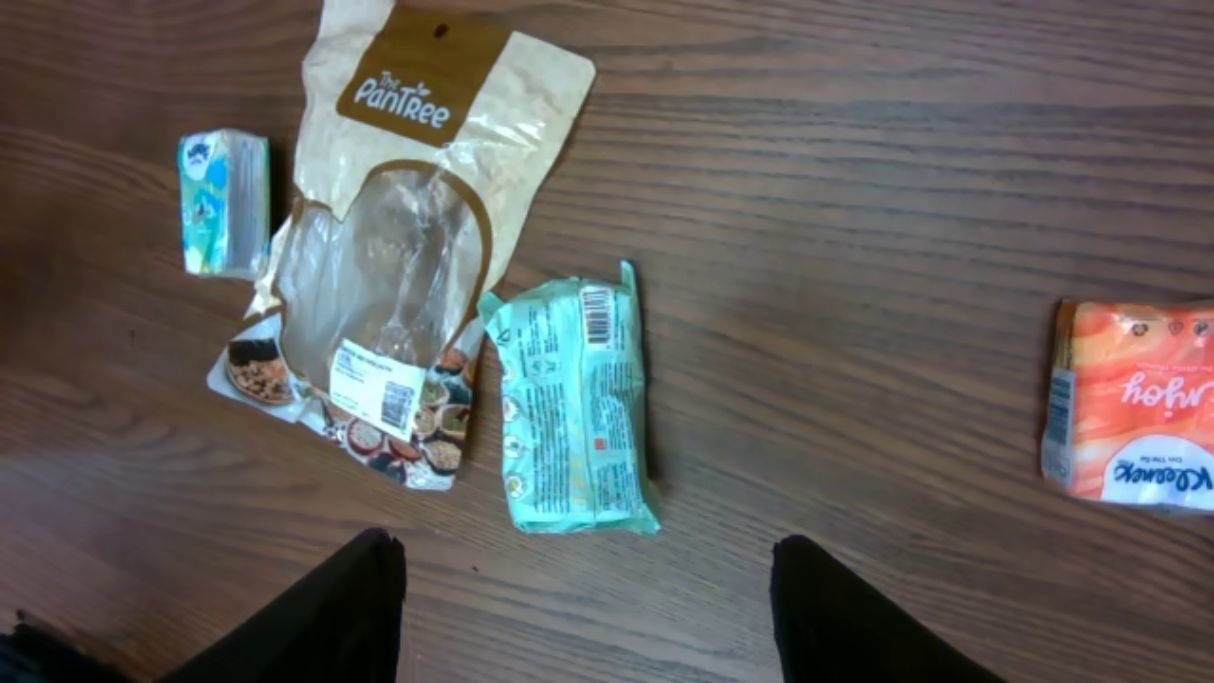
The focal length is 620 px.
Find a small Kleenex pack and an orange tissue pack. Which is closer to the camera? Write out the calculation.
Small Kleenex pack: pixel (224, 200), depth ≈ 31.0 cm
Orange tissue pack: pixel (1133, 431), depth ≈ 22.1 cm
Depths: 22.1 < 31.0
Closer: orange tissue pack
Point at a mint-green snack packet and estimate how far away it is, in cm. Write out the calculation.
Position in the image: (573, 403)
Edges: (560, 279), (583, 531)
Apparent span = sqrt((583 - 560)^2 + (531 - 279)^2) = 253 px
Real span ≈ 11.8 cm
Depth = focal length * real span / apparent span = 620 * 11.8 / 253 = 28.9 cm
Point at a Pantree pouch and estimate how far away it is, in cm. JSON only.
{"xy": [404, 238], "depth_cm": 29.1}
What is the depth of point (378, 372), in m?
0.30
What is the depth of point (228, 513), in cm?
39.2
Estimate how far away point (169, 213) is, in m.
0.37
